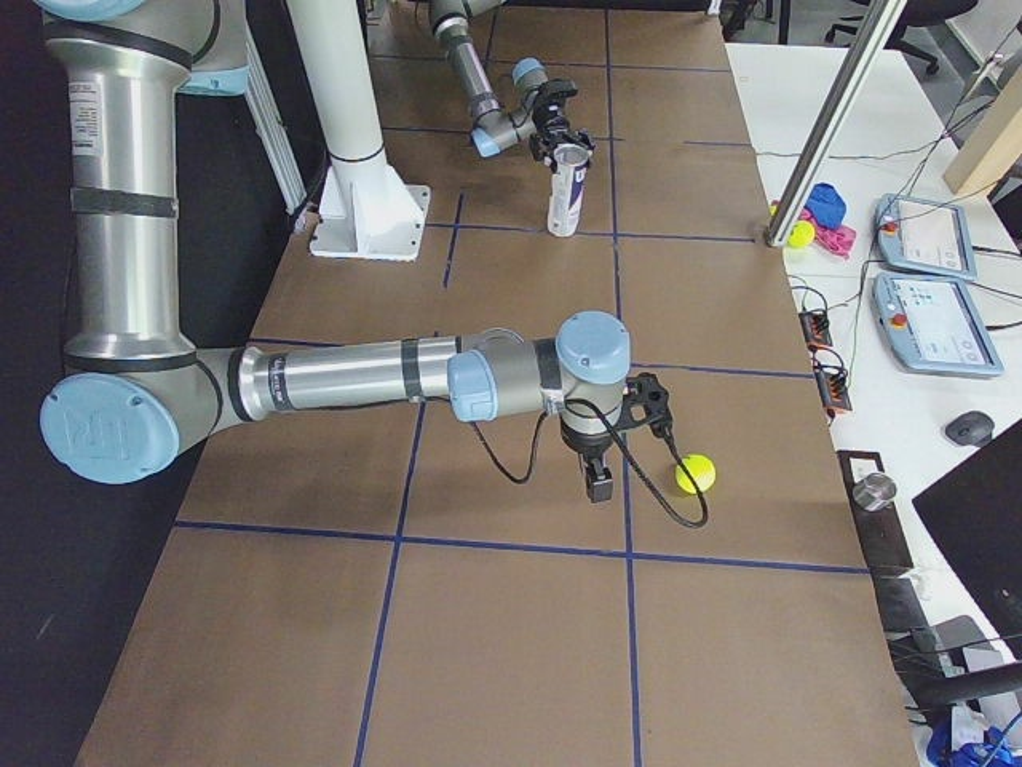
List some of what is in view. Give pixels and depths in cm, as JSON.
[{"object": "aluminium frame post", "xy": [879, 27], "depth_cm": 101.9}, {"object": "black computer monitor", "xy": [974, 513], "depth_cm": 88.2}, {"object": "small metal cup", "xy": [877, 491], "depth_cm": 108.4}, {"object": "black computer mouse", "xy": [971, 427], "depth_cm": 124.4}, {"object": "blue cloth", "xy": [827, 206], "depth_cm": 164.8}]
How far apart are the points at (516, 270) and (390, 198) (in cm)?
34.2
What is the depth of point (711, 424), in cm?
115.5
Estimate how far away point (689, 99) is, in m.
1.815
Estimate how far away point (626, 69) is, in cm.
190.9
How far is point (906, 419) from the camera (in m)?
1.279
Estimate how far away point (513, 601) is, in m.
0.961
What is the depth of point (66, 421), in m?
0.559
